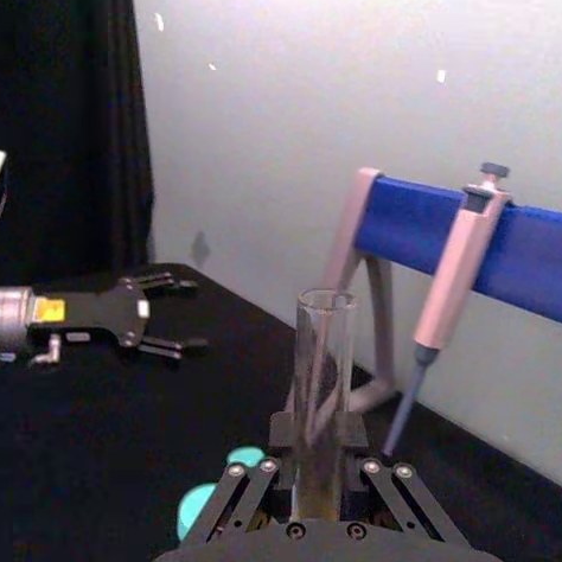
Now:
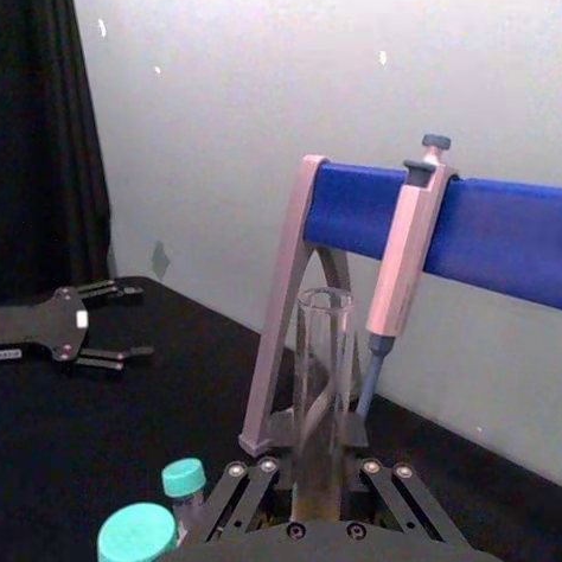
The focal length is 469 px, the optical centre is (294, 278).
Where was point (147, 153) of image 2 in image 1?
[195, 146]
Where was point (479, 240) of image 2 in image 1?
[530, 265]
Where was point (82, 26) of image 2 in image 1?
[138, 18]
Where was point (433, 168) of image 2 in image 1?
[490, 195]
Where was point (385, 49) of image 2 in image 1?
[446, 68]
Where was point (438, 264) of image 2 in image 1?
[487, 285]
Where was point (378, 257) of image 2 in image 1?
[430, 273]
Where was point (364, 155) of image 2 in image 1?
[414, 167]
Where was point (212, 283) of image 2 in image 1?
[251, 277]
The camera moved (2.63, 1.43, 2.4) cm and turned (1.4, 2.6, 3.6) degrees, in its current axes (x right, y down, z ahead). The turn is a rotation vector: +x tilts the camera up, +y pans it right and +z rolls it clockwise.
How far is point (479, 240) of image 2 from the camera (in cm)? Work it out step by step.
In image 1: (530, 265)
Lens distortion: small
With the camera's turn undone = (530, 265) rotated by (-1.4, -2.6, -3.6) degrees = (503, 263)
Parallax in x = 503 - 479 = 24 px
Pixels from centre = 503 - 294 = 209 px
Depth = (focal length * move right - pixels from centre * move ahead) / parallax = (469 * 2.63 - 209 * 2.4) / 24 = (1233.47 - 501.6) / 24 = 731.87 / 24 = 30.5 cm
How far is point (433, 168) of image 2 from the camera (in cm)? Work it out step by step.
In image 1: (490, 195)
Lens distortion: small
With the camera's turn undone = (490, 195) rotated by (-1.4, -2.6, -3.6) degrees = (460, 197)
Parallax in y = 197 - 168 = 29 px
Pixels from centre = 197 - 278 = -81 px
Depth = (focal length * move down - pixels from centre * move ahead) / parallax = (469 * 1.43 - (-81) * 2.4) / 29 = (670.67 - (-194.4)) / 29 = 865.07 / 29 = 29.8 cm
